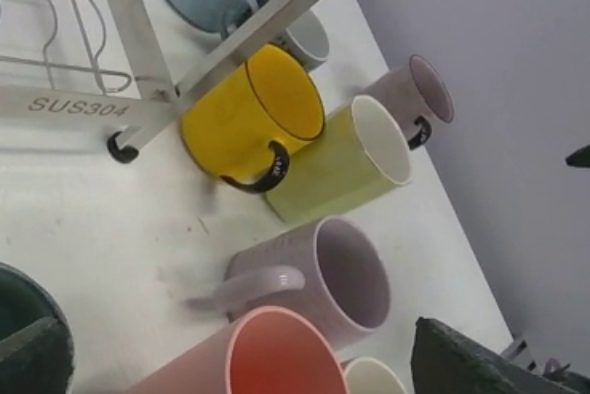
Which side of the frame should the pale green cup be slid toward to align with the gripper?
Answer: Left.
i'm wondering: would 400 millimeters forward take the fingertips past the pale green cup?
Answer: Yes.
